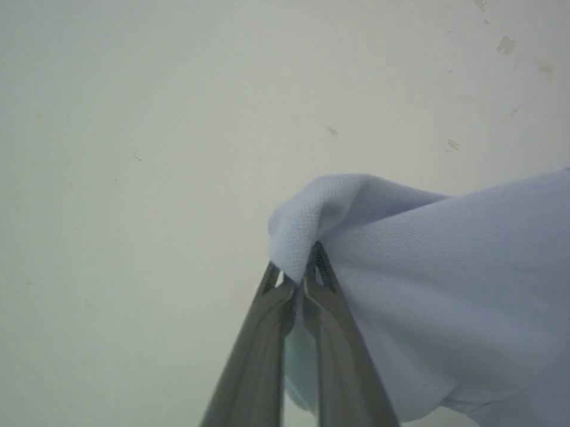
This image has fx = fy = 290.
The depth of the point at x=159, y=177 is 39 cm.
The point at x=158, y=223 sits 40 cm from the camera.
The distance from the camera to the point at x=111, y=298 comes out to 41 cm.
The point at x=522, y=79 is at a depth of 31 cm.
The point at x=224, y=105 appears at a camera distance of 37 cm.
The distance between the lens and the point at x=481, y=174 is 34 cm.
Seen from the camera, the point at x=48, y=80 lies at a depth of 37 cm.
